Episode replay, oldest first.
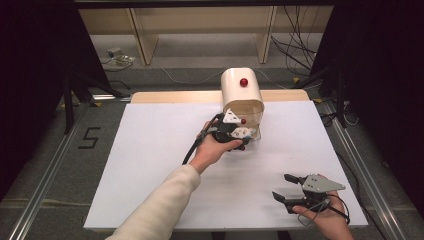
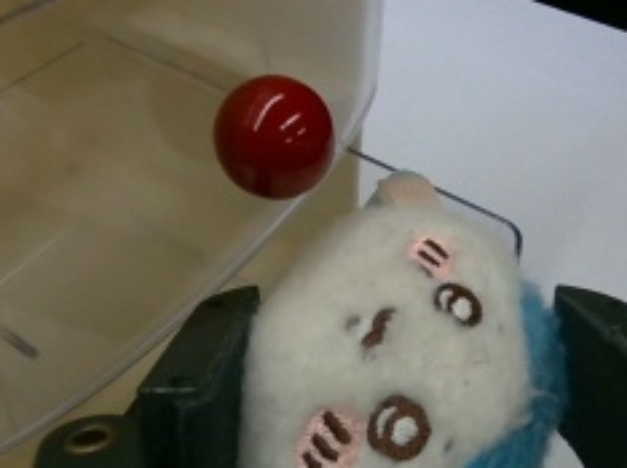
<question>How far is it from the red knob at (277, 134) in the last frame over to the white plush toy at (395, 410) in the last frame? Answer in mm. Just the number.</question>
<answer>41</answer>
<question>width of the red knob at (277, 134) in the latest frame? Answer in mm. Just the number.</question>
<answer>16</answer>
